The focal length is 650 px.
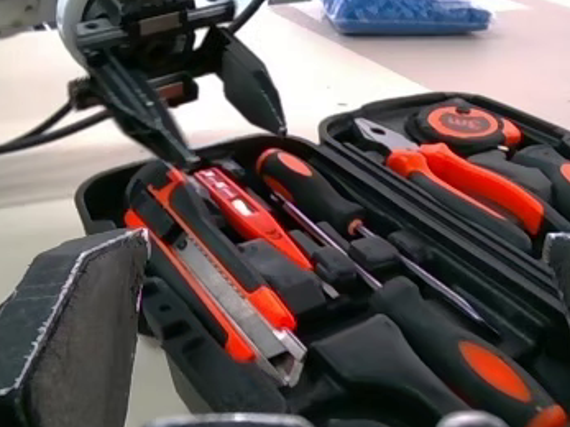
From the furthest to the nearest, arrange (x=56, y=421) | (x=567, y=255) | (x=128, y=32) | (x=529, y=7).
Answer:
(x=529, y=7), (x=128, y=32), (x=567, y=255), (x=56, y=421)

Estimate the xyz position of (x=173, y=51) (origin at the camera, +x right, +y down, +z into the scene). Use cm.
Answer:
(-5.5, -8.0, 32.4)

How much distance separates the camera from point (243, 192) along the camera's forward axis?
0.32 m

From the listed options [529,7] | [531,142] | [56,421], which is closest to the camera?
[56,421]

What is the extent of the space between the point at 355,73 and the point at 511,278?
0.35m

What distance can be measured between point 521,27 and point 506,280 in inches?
21.80

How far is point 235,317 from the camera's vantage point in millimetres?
250

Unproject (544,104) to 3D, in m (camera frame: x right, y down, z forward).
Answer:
(0.212, -0.089, 0.524)

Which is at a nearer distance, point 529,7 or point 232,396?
point 232,396

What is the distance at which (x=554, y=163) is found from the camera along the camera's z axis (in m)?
0.36

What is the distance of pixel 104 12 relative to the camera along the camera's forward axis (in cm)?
30.1

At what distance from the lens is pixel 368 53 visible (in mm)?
643

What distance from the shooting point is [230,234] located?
30.7 centimetres

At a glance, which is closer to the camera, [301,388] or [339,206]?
[301,388]

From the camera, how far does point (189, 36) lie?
32.3 cm

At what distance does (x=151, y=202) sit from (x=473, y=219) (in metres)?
0.15

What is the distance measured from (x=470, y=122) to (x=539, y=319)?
7.44 inches

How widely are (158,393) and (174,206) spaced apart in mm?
86

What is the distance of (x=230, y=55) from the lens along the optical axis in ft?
1.06

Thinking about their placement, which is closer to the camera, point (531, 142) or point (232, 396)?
point (232, 396)

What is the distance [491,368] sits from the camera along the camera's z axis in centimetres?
22.7

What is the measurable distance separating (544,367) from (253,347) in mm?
112

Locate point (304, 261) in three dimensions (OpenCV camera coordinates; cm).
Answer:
(0.9, 2.2, 29.0)
